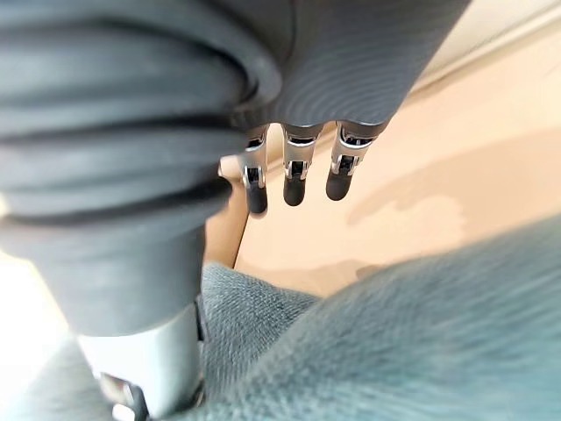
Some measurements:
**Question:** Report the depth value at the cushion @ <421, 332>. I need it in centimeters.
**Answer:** 7.9

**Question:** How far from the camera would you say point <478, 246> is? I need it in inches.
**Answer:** 3.8

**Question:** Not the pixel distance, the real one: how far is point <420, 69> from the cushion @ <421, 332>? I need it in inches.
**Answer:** 2.9

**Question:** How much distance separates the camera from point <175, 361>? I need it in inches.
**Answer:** 2.5

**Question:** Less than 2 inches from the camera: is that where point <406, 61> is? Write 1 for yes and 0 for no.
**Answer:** 0

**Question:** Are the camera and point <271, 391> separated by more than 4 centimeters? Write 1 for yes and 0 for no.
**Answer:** 1

